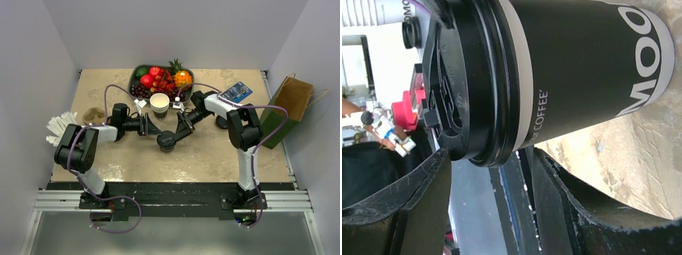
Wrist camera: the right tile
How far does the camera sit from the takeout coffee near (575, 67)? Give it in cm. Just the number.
13.2

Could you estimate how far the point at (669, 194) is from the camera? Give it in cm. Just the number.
18.6

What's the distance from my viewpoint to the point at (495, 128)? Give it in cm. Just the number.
12.1

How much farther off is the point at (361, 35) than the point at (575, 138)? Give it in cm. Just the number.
207.1

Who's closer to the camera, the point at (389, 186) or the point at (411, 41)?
point at (389, 186)

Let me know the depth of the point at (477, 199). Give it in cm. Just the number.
56.5

